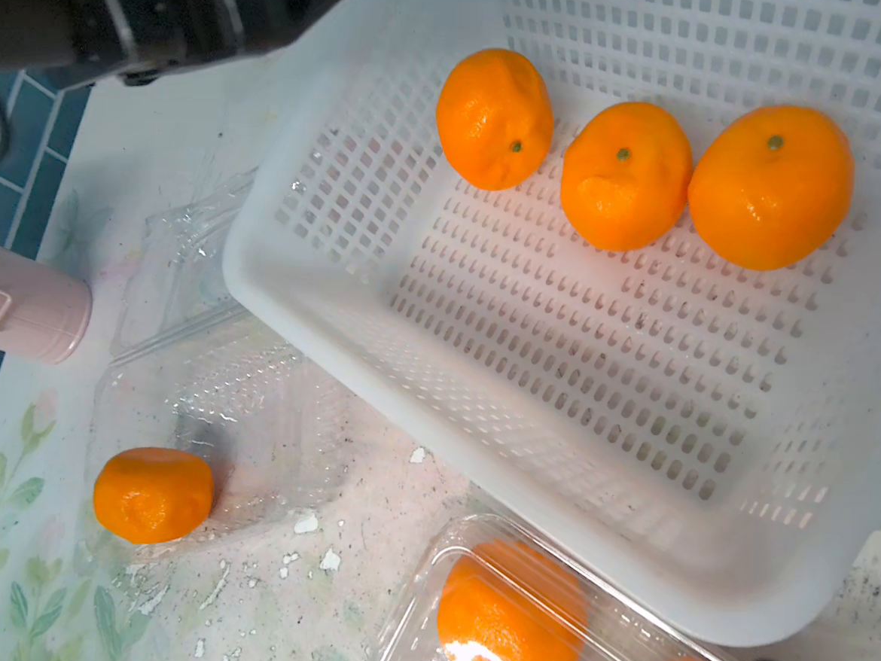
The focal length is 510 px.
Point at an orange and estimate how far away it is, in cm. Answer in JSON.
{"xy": [494, 107], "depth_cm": 30.7}
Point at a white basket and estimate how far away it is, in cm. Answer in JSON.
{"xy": [705, 414], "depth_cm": 29.2}
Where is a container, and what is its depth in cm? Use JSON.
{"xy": [2, 301], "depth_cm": 47.6}
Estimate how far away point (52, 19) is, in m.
0.13
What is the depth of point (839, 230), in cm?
28.1
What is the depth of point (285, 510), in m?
0.39
